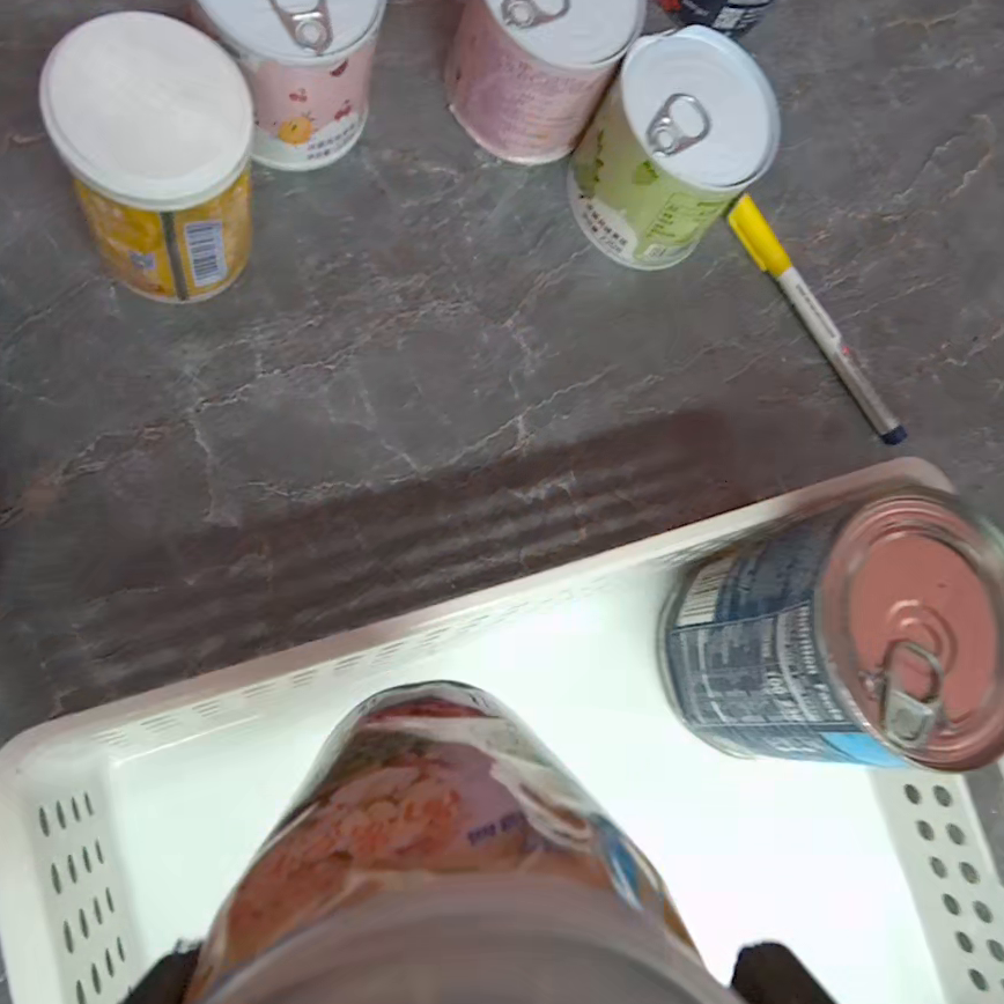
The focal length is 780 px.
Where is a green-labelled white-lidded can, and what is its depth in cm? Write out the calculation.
Pixel: (683, 132)
Endpoints: (599, 110), (746, 189)
Size in the image = sqrt((746 - 599)^2 + (189 - 110)^2) = 167 px
Actual size ≈ 7.1 cm
Distance from the camera = focal length * actual size / size in the image = 780 * 7.1 / 167 = 33.2 cm
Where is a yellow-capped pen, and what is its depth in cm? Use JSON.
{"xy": [821, 334], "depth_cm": 39.5}
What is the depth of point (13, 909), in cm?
19.8
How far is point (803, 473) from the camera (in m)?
0.39
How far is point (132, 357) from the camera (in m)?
0.32
